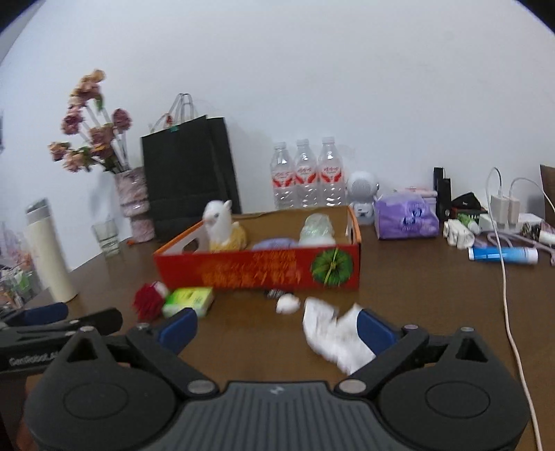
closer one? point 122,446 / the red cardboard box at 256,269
Point 122,446.

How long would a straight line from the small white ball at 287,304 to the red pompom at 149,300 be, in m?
0.197 metres.

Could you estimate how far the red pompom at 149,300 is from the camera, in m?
0.334 metres.

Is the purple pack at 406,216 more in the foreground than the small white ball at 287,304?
No.

